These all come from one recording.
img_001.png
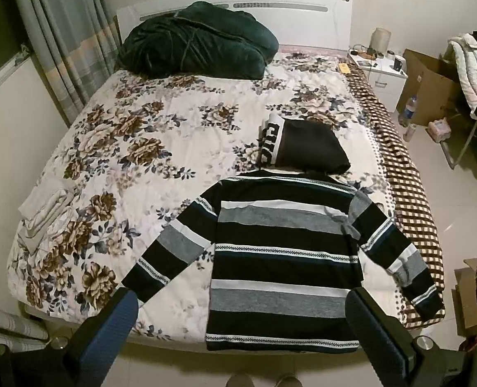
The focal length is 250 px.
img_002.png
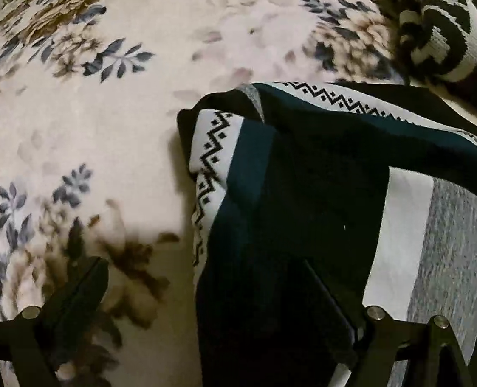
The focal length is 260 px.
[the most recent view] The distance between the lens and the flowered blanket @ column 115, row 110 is 18.0 centimeters.
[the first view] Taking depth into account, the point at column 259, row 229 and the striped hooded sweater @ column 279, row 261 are 11.3 centimeters apart.
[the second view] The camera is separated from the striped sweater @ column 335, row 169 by 13.4 centimeters.
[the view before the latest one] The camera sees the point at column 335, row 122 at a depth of 99.9 centimeters.
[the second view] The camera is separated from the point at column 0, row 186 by 16.3 centimeters.
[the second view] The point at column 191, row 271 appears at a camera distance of 14.0 centimeters.
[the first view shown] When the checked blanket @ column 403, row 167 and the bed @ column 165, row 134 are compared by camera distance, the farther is the bed.
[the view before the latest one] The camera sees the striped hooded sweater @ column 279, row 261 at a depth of 66.8 centimeters.
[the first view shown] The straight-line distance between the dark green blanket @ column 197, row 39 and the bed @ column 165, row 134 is 63.6 centimeters.
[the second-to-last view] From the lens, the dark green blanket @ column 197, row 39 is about 119.1 centimeters away.
